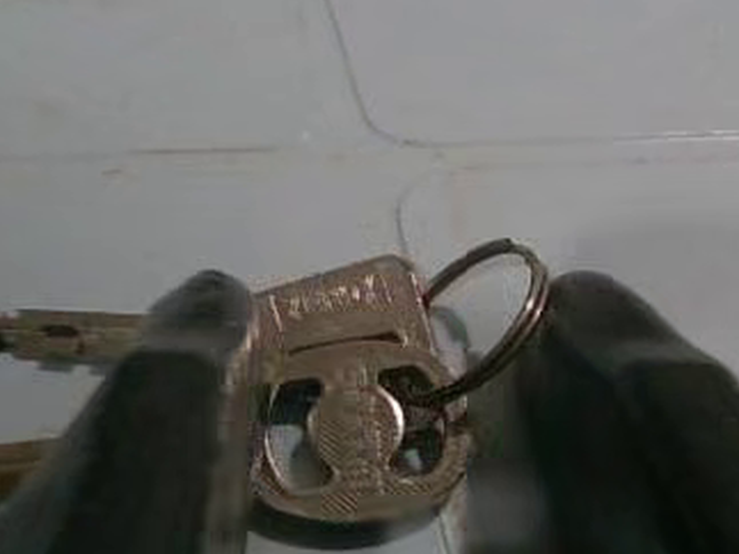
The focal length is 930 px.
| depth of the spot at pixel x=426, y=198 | 121 mm |
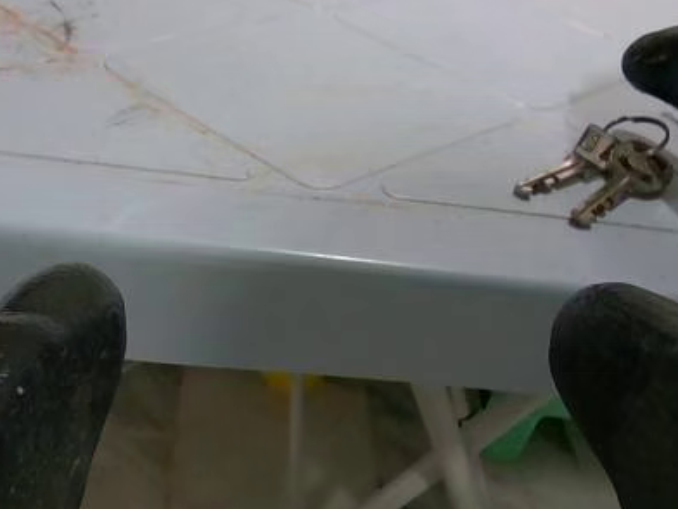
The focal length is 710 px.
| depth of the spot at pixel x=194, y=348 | 188 mm |
